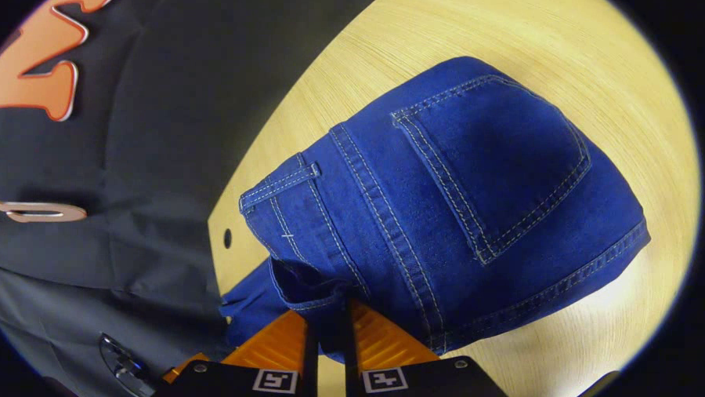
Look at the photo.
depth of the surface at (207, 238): 66 centimetres.
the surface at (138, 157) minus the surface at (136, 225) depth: -17 centimetres.
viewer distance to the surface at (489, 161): 13 centimetres.
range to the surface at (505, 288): 12 centimetres.
